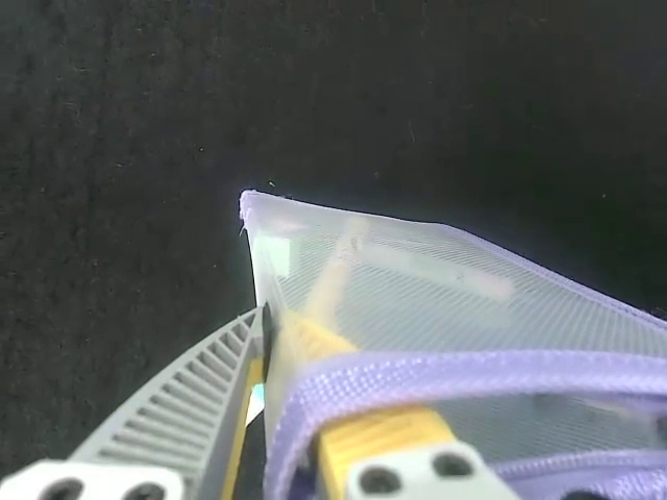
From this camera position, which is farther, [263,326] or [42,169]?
[42,169]

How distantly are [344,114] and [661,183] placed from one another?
0.704 ft

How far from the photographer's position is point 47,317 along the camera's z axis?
27.1cm

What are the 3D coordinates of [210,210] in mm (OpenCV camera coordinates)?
(-66, -19, 280)

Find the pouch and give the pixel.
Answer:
(438, 302)

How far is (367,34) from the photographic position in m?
0.290

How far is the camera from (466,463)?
7.5 centimetres

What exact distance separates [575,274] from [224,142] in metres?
0.236

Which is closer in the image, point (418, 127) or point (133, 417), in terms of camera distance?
point (133, 417)

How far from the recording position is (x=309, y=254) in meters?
0.219

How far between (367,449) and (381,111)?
0.241 m

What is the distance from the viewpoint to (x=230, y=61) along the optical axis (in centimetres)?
28.1

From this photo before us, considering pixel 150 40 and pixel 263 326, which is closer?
pixel 263 326

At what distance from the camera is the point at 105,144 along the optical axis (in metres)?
0.274

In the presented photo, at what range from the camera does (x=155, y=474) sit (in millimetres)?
72

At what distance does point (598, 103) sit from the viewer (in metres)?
0.307

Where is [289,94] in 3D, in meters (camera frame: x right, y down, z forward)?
(-0.019, -0.090, 0.285)

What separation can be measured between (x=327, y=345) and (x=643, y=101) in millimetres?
312
